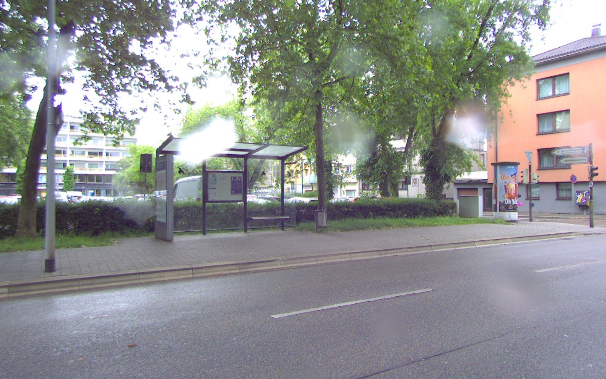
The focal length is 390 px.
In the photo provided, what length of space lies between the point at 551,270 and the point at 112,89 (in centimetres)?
1397

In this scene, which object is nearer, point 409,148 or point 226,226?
point 226,226

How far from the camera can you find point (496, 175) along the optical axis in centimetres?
2287

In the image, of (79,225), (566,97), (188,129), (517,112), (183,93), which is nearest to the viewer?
(79,225)

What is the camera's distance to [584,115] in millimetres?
31001

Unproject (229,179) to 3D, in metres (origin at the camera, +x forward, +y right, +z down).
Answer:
(13.18, -2.50, -0.33)

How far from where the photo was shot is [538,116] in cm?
3408

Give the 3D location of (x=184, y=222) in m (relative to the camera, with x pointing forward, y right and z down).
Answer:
(14.44, -4.42, 1.18)

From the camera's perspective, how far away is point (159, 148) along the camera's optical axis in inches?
467

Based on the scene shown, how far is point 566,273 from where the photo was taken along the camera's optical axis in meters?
7.64

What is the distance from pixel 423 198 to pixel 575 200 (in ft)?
57.5

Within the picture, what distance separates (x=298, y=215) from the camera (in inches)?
679

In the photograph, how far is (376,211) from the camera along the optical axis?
19516mm

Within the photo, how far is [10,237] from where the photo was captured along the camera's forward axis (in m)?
10.0

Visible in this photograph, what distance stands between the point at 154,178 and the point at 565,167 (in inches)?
1271

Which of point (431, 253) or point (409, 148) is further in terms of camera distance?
point (409, 148)

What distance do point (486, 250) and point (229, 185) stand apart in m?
7.91

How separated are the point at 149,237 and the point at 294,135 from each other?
7891mm

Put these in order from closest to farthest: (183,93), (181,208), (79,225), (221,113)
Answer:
(79,225) → (183,93) → (181,208) → (221,113)

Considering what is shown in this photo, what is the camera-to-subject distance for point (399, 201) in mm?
20351

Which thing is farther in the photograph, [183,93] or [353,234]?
[183,93]

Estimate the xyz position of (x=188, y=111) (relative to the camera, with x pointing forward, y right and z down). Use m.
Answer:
(44.00, -13.11, -8.55)

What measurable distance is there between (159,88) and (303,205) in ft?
24.7
